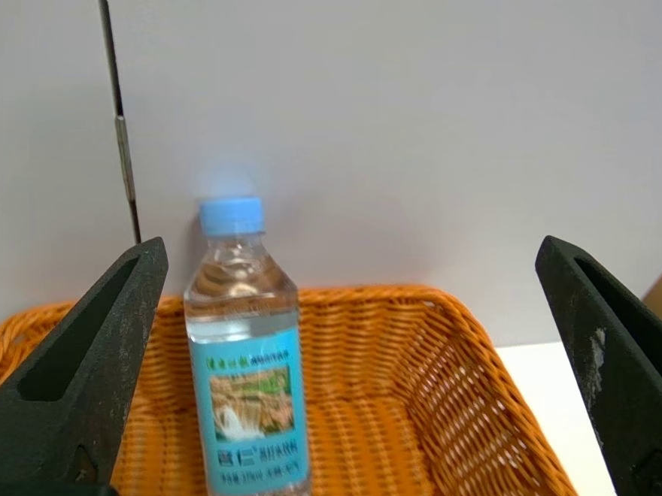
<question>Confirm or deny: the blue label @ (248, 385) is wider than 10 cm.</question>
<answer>No</answer>
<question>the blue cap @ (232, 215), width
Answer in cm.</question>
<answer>About 2.0 cm, judging by the image.</answer>
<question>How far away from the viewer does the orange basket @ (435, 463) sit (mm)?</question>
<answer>About 321 mm from the camera.</answer>
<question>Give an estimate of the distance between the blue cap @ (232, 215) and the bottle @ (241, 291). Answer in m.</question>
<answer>My estimate is 0.041 m.</answer>
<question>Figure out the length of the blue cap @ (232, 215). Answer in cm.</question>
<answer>Approximately 3.3 cm.</answer>
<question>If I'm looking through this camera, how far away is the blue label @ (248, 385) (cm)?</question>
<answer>Looks like 24.6 cm.</answer>
